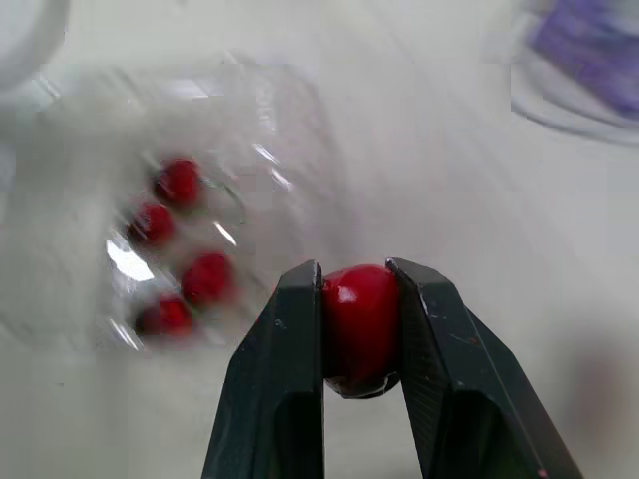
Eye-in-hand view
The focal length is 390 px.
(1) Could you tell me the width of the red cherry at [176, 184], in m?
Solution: roughly 0.026 m
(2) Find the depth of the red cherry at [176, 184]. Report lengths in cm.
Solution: Approximately 23.5 cm.
